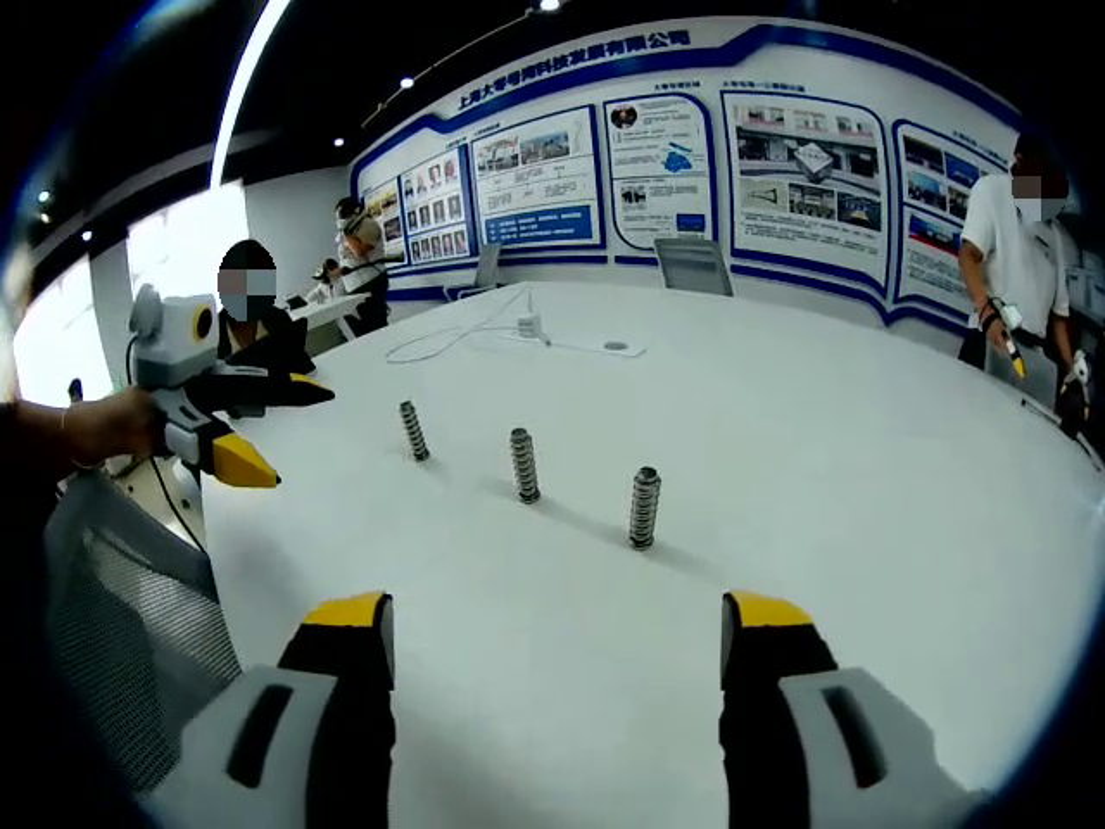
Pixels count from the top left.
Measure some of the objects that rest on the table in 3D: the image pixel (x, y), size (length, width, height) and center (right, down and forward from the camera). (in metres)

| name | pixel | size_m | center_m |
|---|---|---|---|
| metal spring | [644, 491] | [0.016, 0.009, 0.056] | [0.055, 0.059, 0.209] |

